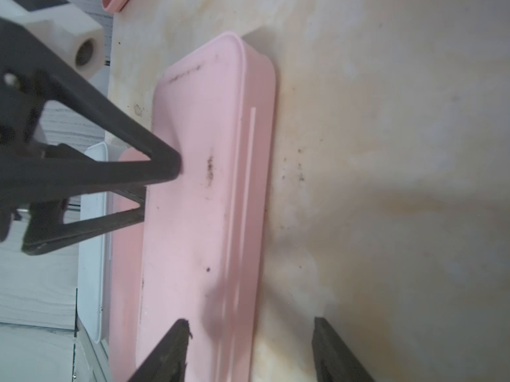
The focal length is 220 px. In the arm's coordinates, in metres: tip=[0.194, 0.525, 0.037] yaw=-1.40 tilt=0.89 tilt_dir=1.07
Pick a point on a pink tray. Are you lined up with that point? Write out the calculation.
Pink tray: pixel (215, 91)
Spot straight below the gripper: (282, 303)
Error right in the picture ~ -0.015 m
Error up in the picture ~ 0.095 m
Picture right, in the arm's axes = (cos(yaw), sin(yaw)) = (cos(-1.40), sin(-1.40)) = (0.170, -0.985)
Picture up, in the arm's axes = (-sin(yaw), cos(yaw)) = (0.985, 0.170)
Move = error right * picture right + error up * picture up = -0.015 * (0.170, -0.985) + 0.095 * (0.985, 0.170) = (0.091, 0.031) m
Target = tip + move = (0.194, 0.525) + (0.091, 0.031) = (0.285, 0.556) m
Length of the move = sqrt(0.091**2 + 0.031**2) = 0.096 m
Lined up (within 0.02 m)? 0.096 >= 0.02, so no
